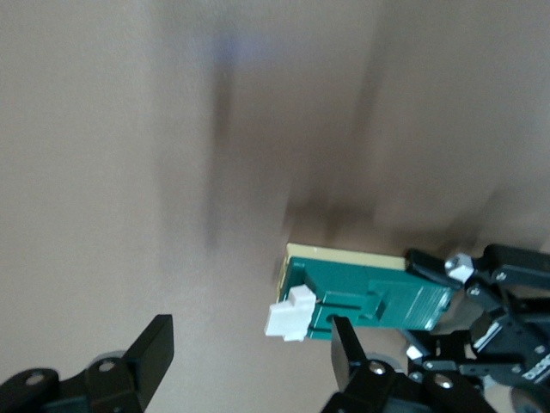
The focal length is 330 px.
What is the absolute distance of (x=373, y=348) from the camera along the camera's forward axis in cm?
29.3

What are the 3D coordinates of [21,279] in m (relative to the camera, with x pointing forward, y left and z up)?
(0.235, 0.183, -0.051)

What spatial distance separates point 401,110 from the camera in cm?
19.7

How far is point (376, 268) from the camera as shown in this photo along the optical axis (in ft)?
0.753

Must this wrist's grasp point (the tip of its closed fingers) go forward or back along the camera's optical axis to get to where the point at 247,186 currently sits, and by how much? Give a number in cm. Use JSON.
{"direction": "forward", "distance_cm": 4.9}

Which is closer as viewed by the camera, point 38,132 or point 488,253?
point 38,132

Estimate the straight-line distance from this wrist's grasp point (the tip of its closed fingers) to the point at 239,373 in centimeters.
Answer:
16.3

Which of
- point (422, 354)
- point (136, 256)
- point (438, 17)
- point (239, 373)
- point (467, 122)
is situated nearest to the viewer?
point (438, 17)

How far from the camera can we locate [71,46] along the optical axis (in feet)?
0.558

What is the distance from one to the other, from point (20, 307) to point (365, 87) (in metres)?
0.288

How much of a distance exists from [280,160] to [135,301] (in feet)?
0.509

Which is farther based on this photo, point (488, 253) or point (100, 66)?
point (488, 253)

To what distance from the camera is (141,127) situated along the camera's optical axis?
192mm

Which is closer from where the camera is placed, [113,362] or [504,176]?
[113,362]

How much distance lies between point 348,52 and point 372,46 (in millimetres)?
13

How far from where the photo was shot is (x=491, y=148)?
0.692 ft

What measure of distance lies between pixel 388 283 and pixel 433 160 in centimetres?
8.5

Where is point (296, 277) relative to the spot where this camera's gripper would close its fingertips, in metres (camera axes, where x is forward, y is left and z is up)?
(0.055, -0.024, 0.014)

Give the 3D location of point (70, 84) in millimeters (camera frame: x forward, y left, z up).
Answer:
(179, 112, 67)

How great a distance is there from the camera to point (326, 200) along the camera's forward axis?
222 millimetres

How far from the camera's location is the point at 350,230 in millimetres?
234

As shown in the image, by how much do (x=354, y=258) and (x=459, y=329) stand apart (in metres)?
0.120

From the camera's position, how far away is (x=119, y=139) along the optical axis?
194 millimetres

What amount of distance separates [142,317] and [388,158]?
21.7 centimetres

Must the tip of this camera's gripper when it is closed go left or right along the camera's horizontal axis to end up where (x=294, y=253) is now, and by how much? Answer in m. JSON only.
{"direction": "right", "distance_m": 0.022}

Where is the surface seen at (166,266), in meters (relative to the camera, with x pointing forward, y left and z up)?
(0.238, 0.079, -0.042)

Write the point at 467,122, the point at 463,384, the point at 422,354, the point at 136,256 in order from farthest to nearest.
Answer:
the point at 422,354 → the point at 136,256 → the point at 467,122 → the point at 463,384
